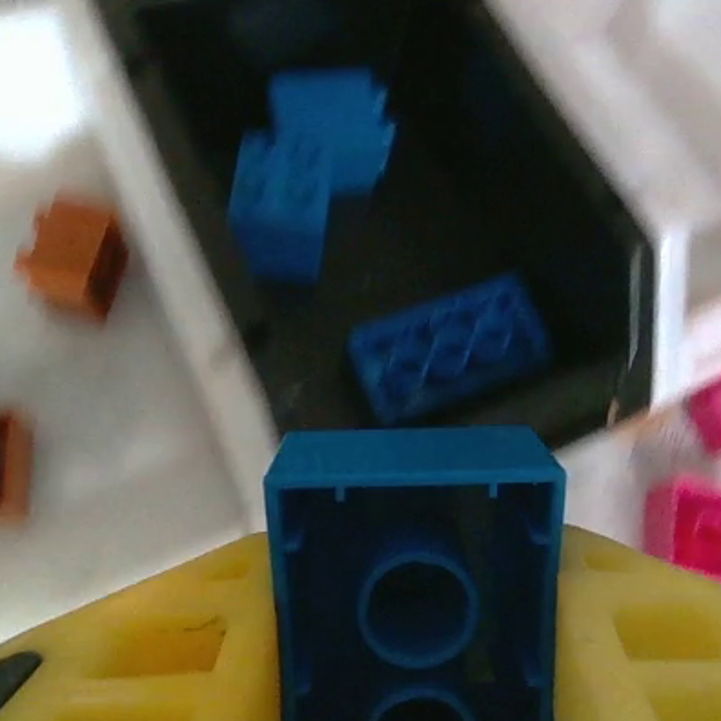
Query: Which one, the blue brick at (454,348) or the pink brick at (703,527), is farther from the gripper's fingertips?
Result: the pink brick
Query: which way does the pink brick at (703,527) need to move to get to the longer blue lego at (417,536)? left or right?
Result: left
Query: Would a robot that picked up the pink brick at (703,527) and carried it to the longer blue lego at (417,536) need to move it farther from the camera or closer to the camera?
Result: closer
Query: Vertical direction only, in the image: which way is the longer blue lego at (417,536) from the blue brick at (454,348), up or down?
Result: down
